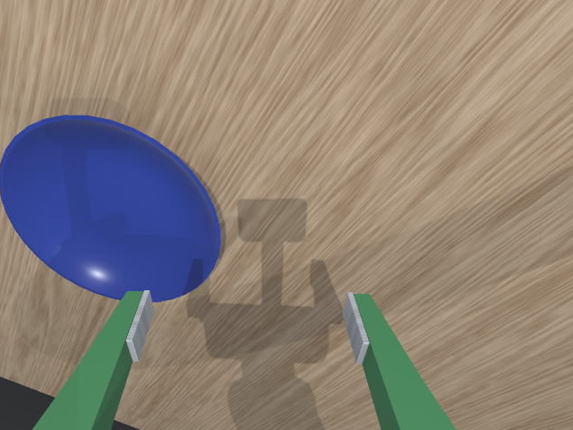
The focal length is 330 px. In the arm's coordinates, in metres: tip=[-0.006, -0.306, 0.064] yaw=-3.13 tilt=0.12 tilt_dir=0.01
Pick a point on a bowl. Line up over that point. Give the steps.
Bowl: pixel (109, 208)
Going straight down, the gripper lands at: (270, 168)
Gap right in the picture ≈ -0.129 m
Gap up in the picture ≈ -0.044 m
Picture right, in the arm's axes = (cos(yaw), sin(yaw)) = (cos(-3.13), sin(-3.13)) = (-1.000, -0.012)
Picture up, in the arm's axes = (-sin(yaw), cos(yaw)) = (0.012, -1.000)
Move = gap right · picture right + gap up · picture up = -0.129 · (-1.000, -0.012) + (-0.044) · (0.012, -1.000) = (0.128, 0.046) m
New position = tip + move = (-0.006, -0.306) + (0.128, 0.046) = (0.122, -0.260) m
Distance to move = √(0.128² + 0.046²) = 0.136 m
Lined up before the move (within 0.02 m)? 0.136 ≥ 0.02, so no
